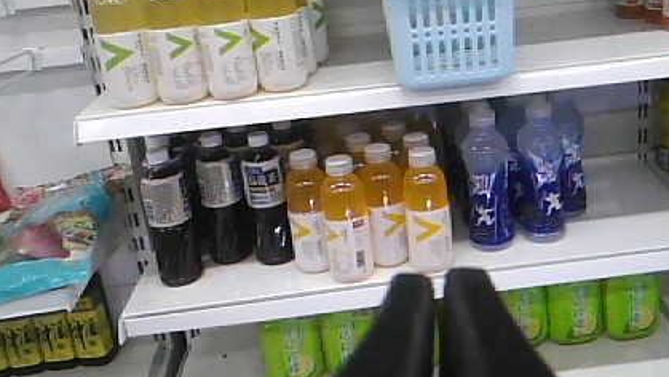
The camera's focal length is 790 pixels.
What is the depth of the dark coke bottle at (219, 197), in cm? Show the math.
True size ~ 6.5 cm
Opposite edges: (201, 201), (244, 192)
Size in pixels = sqrt((244 - 201)**2 + (201 - 192)**2) = 44 px
Depth = focal length * true size / size in pixels = 790 * 6.5 / 44 = 116.7 cm
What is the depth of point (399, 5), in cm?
97.1
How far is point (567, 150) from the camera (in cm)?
126.1
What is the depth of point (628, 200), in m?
1.340
